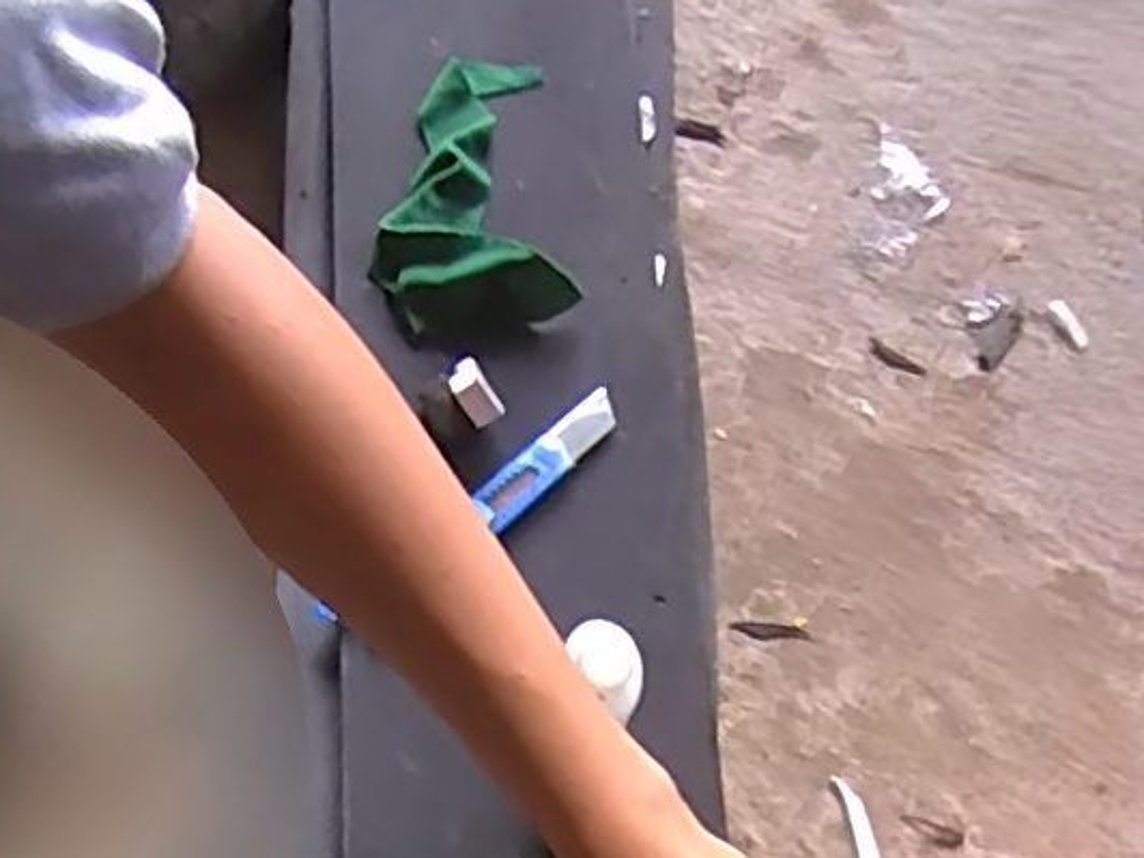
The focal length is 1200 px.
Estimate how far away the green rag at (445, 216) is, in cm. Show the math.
Endpoints: (459, 58), (459, 334)
Physical size ~ 13.6 cm
Size in the image = 334 - 58 = 276 px
Depth = focal length * physical size / size in the image = 1200 * 13.6 / 276 = 59.1 cm
